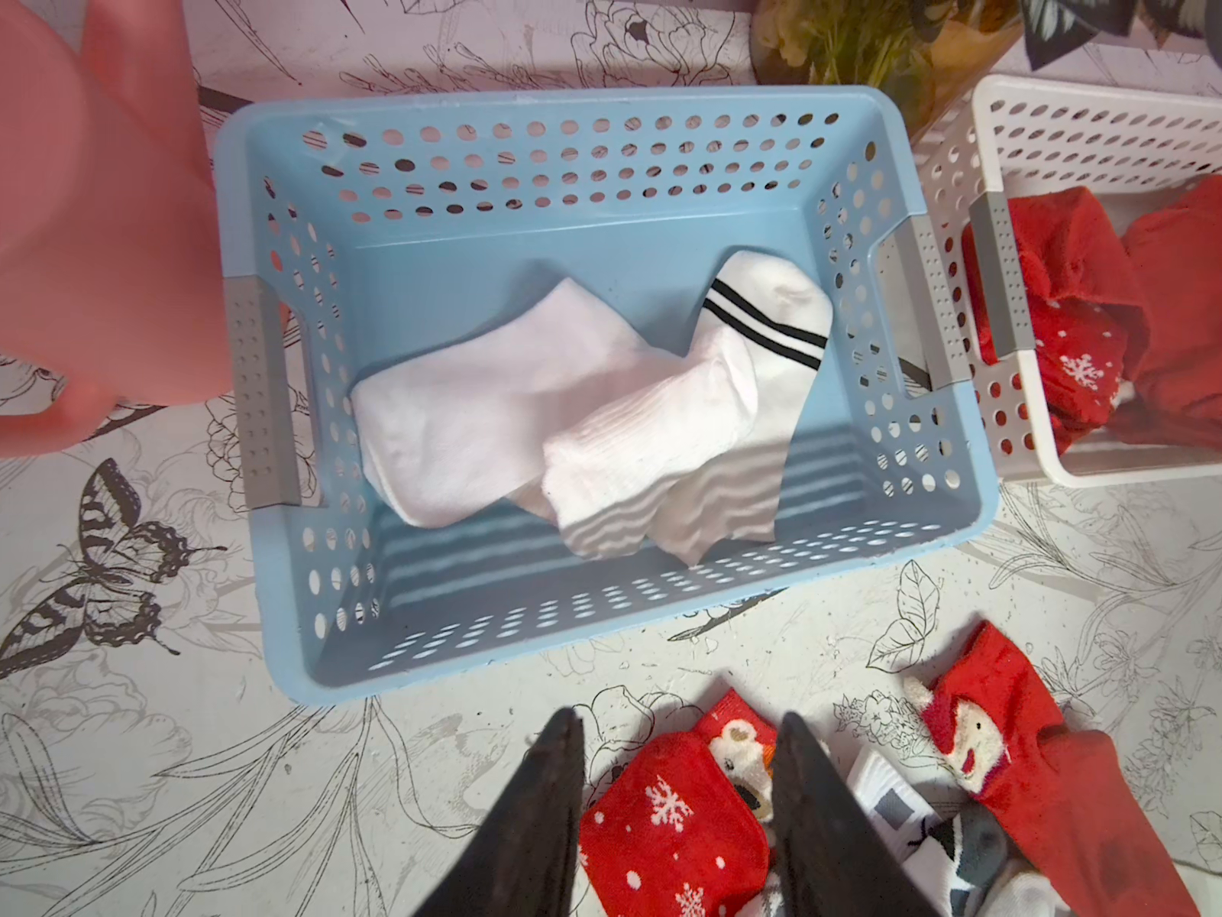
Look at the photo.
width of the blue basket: 28.7 cm
